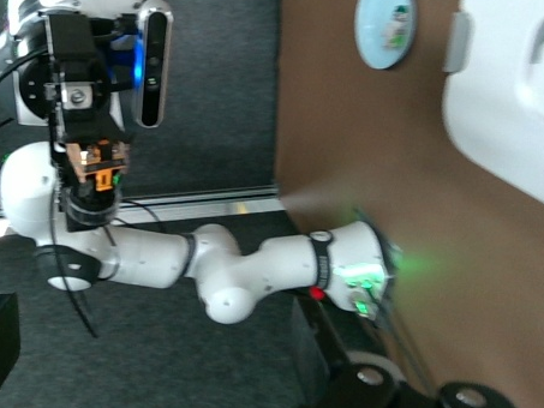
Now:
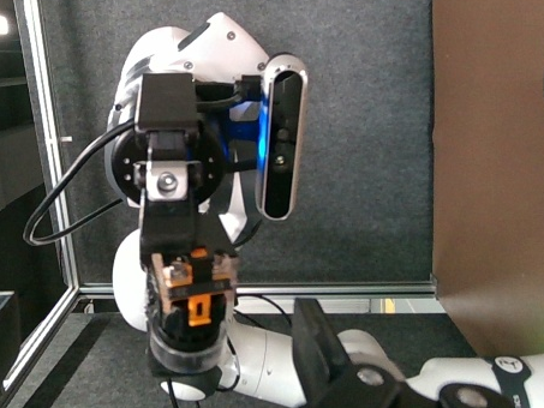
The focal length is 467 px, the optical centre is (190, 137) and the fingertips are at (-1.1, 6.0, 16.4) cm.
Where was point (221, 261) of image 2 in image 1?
[118, 147]
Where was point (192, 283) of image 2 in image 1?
[100, 162]
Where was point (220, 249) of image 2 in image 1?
[117, 139]
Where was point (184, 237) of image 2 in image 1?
[92, 132]
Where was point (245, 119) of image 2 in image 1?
[123, 48]
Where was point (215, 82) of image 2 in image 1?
[99, 18]
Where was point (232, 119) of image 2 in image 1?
[113, 49]
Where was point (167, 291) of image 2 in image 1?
[83, 167]
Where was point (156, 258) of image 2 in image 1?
[73, 148]
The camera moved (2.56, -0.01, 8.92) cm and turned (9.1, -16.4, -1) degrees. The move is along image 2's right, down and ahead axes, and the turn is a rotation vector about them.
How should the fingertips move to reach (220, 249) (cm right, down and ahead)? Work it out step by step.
In image 1: (117, 139)
Lens distortion: small
Corrected for the turn = (117, 139) rotated by (-9.1, 16.4, 1) degrees = (251, 214)
Parallax in y = 214 - 249 = -35 px
Pixels from centre = 214 - 137 = 77 px
Depth = (focal length × move down - pixels from centre × move ahead) / parallax = (467 × (-0.01) - 77 × 8.92) / (-35) = (-4.67 - 686.84) / (-35) = -691.51 / (-35) = 19.8 cm
Right of the camera = (x - centre x) × depth / focal length = (220 - 190) × 19.8 / 467 = 1.3 cm
Down from the camera = (y - centre y) × depth / focal length = (249 - 137) × 19.8 / 467 = 4.7 cm
From the fingertips = (right, down, depth) - fingertips = (1.3, 4.7, 19.8) - (-1.1, 6.0, 16.4) = (2.4, -1.3, 3.4) cm
If I closed now, would that point be between the fingertips? no
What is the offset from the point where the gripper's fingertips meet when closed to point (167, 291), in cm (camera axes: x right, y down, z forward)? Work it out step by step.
In image 1: (83, 167)
Lens distortion: small
Corrected for the turn = (83, 167) rotated by (-9.1, 16.4, 1) degrees = (217, 241)
Parallax in x = 217 - 167 = 50 px
Pixels from centre = 217 - 190 = 27 px
Depth = (focal length × move right - pixels from centre × move ahead) / parallax = (467 × 2.56 - 27 × 8.92) / 50 = (1195.52 - 240.84) / 50 = 954.68 / 50 = 19.1 cm
Right of the camera = (x - centre x) × depth / focal length = (167 - 190) × 19.1 / 467 = -0.9 cm
Down from the camera = (y - centre y) × depth / focal length = (291 - 137) × 19.1 / 467 = 6.3 cm
From the fingertips = (right, down, depth) - fingertips = (-0.9, 6.3, 19.1) - (-1.1, 6.0, 16.4) = (0.2, 0.3, 2.7) cm
If I closed now, would that point be between the fingertips? no
